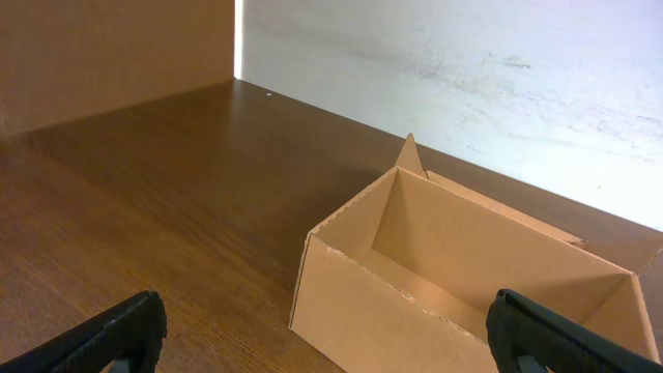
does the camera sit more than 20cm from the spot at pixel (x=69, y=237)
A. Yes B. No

A

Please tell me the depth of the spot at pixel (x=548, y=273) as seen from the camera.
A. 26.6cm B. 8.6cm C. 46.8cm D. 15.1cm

A

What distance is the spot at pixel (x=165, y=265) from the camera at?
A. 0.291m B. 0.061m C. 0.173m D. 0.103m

A

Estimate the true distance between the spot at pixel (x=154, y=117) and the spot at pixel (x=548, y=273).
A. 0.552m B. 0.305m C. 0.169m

A

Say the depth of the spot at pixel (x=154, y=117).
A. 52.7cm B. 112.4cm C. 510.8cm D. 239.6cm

A

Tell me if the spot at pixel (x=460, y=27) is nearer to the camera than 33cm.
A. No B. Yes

A

